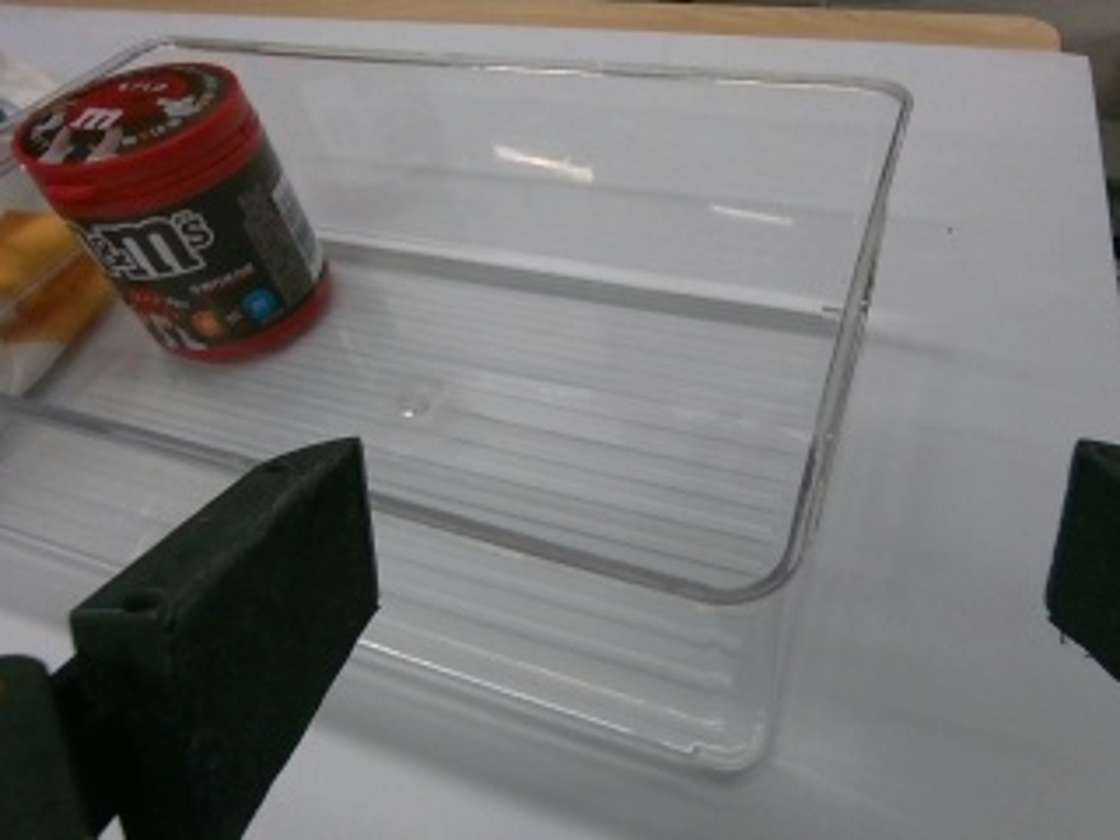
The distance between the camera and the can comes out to 21.6cm.
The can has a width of 6.0cm.
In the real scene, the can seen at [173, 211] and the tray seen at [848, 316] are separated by 20.5cm, point to point.
